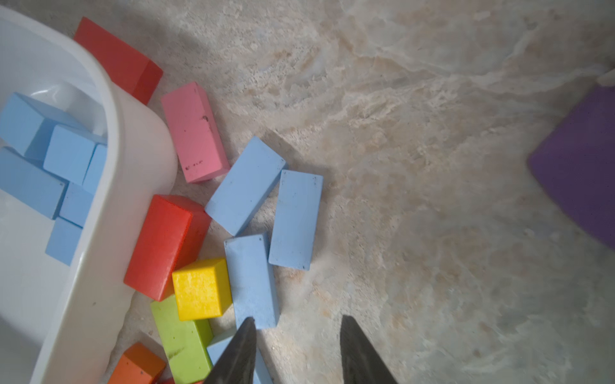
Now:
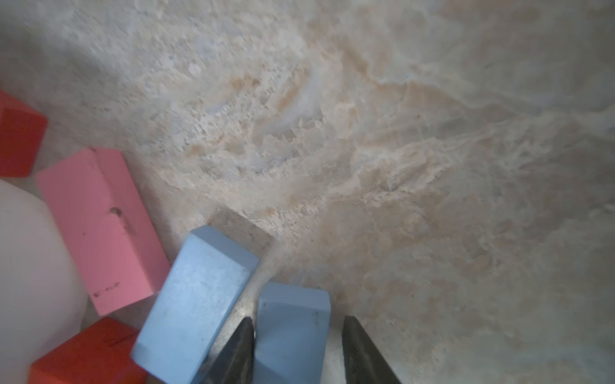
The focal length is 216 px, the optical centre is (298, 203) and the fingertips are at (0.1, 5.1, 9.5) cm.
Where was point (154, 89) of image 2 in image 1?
[229, 56]
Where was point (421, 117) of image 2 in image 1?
[382, 76]
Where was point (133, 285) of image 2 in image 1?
[211, 163]
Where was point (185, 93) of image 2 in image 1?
[247, 59]
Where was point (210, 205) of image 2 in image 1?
[256, 125]
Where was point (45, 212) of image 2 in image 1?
[160, 121]
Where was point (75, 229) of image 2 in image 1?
[179, 128]
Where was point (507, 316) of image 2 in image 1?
[436, 197]
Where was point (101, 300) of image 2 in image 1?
[189, 172]
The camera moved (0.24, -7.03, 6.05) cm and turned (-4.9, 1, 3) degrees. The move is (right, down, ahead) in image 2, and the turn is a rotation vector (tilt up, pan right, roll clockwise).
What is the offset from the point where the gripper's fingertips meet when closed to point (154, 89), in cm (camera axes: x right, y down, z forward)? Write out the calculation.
In image 1: (229, 56)
Lens distortion: small, but non-square pixels can throw off triangulation
Depth by eye ≈ 9.9 cm
Right of the camera ≈ -6.6 cm
Down from the camera ≈ -4.9 cm
Offset = (right, down, depth) - fingertips = (-6.6, -4.9, 9.9) - (0.1, 5.1, 9.5) = (-6.7, -10.0, 0.4) cm
Would the fingertips close on that exact spot? no
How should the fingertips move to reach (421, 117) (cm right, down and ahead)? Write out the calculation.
In image 1: (382, 76)
Lens distortion: small, but non-square pixels can throw off triangulation
Depth by eye ≈ 9.2 cm
Right of the camera ≈ 5.3 cm
Down from the camera ≈ -3.4 cm
Offset = (right, down, depth) - fingertips = (5.3, -3.4, 9.2) - (0.1, 5.1, 9.5) = (5.2, -8.5, -0.3) cm
Would the fingertips close on that exact spot? no
